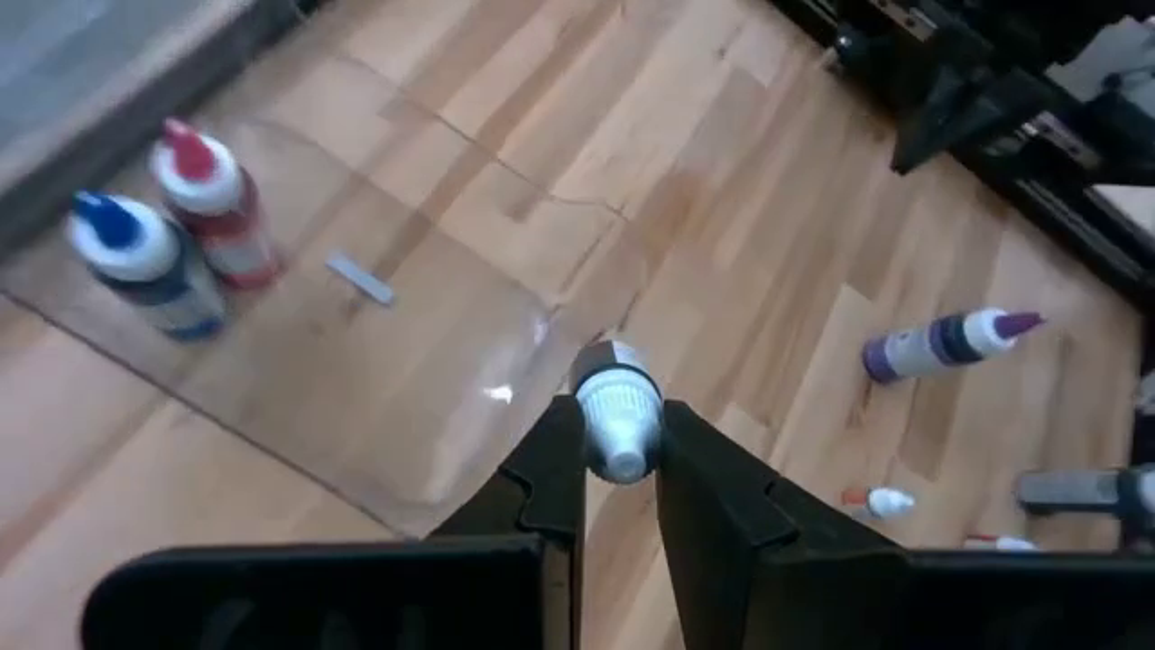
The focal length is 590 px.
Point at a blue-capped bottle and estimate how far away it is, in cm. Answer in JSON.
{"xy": [138, 251], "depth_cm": 21.0}
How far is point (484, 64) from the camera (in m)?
0.397
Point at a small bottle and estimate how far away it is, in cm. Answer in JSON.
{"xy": [203, 177], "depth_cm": 21.9}
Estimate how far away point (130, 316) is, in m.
0.289
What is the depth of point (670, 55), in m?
0.455
